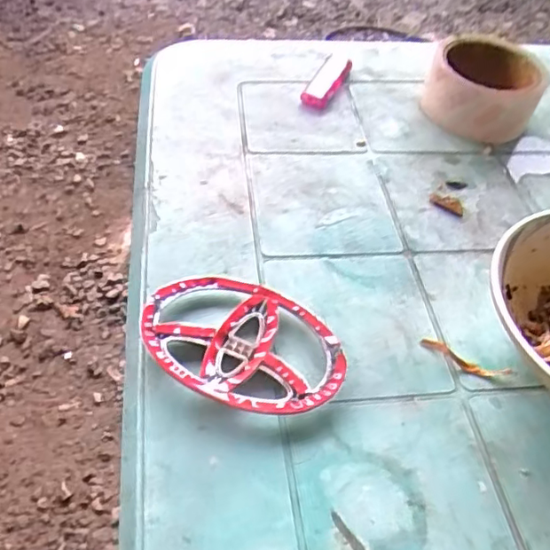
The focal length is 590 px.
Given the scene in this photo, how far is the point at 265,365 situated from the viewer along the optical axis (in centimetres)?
32.0

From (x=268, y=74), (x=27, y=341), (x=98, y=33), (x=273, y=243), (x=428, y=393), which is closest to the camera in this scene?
(x=428, y=393)

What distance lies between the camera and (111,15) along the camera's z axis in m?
2.13

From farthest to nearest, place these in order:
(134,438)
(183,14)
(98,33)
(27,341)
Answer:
1. (183,14)
2. (98,33)
3. (27,341)
4. (134,438)

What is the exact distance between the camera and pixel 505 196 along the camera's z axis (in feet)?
1.49

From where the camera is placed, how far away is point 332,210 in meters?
0.42

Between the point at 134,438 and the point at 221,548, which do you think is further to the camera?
the point at 134,438

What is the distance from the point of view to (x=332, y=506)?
0.929 feet

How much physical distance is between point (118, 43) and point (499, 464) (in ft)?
6.61

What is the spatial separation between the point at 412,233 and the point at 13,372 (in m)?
0.90

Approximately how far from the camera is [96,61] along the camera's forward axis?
1933 mm

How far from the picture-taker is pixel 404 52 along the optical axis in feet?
1.90

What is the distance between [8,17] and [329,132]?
2.00 meters

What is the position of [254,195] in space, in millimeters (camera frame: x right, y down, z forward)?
(-15, -57, 422)

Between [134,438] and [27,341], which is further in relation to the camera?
[27,341]

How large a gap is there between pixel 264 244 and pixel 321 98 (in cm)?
18.3

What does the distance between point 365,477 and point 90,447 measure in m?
0.83

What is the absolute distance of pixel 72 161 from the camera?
1510 millimetres

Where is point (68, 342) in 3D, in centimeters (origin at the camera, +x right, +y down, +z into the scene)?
(-40.3, 13.3, 114.4)

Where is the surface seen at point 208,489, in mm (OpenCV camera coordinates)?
(-32, 103, 282)

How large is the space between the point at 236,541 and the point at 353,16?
255.8 centimetres

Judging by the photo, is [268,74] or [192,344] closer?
[192,344]

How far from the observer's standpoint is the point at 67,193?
1.43 m
